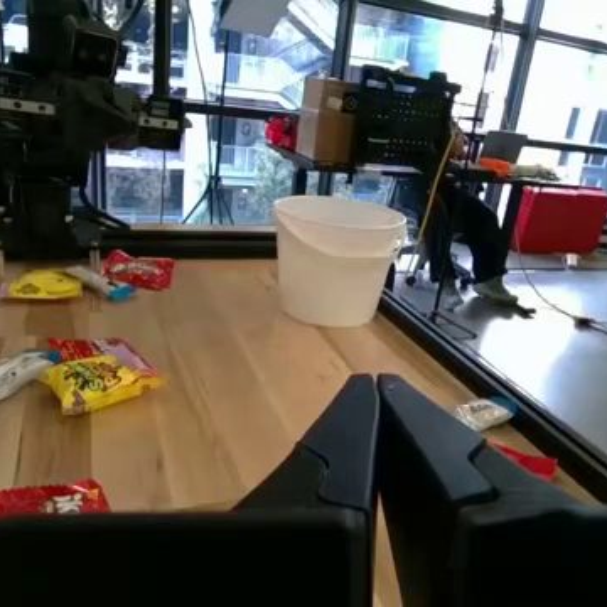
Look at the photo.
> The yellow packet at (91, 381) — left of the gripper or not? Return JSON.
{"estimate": true}
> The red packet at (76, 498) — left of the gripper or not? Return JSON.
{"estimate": true}
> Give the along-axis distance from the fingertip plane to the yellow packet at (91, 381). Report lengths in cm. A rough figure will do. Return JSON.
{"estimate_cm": 25}
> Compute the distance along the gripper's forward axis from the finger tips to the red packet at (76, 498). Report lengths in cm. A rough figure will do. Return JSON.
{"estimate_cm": 15}
